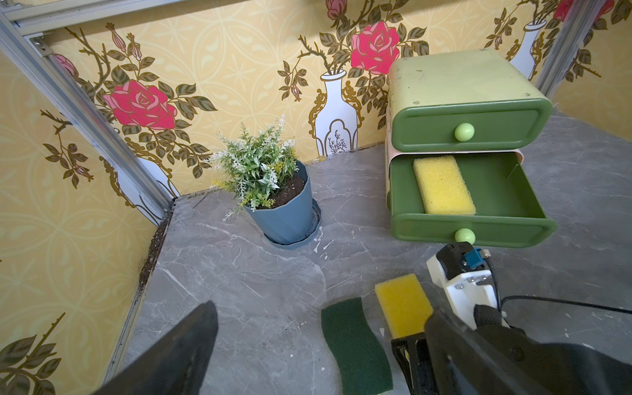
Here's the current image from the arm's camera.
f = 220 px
Give me the depth of the pale green knob at column 464, row 132. Answer in millimeters. No need to be exact. Don't use digits. two hundred eighty-nine millimetres
Checking: how far is the yellow sponge at column 444, row 191 from the pale green knob at column 464, row 132 (millimeters)? No need to be exact. Don't use digits. seventy-seven millimetres
What's the distance to the drawer at column 508, row 124 from the camera position (millimeters)? No need to be exact. Don't use digits. two hundred eighty-two millimetres
width of the drawer at column 508, row 124 (millimeters)? No need to be exact. Don't use digits. sixty-four millimetres
what is distance of the yellow sponge at column 444, row 191 to the camera
Answer in millimeters. No need to be exact. Don't use digits. three hundred ten millimetres
